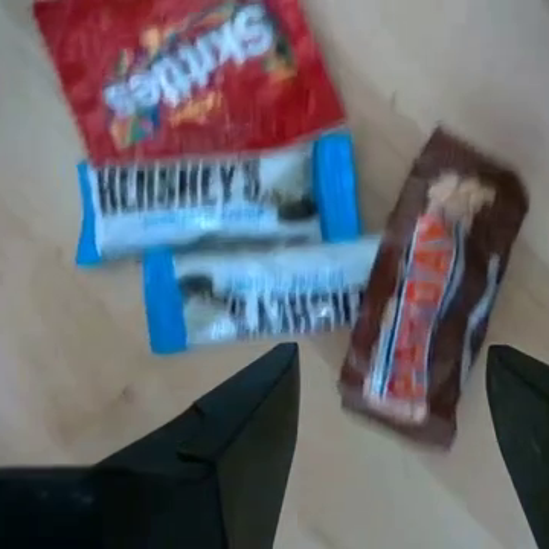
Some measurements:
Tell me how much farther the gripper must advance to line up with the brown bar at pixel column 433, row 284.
Still 4 cm.
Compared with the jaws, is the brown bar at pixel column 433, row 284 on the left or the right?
Looks like right.
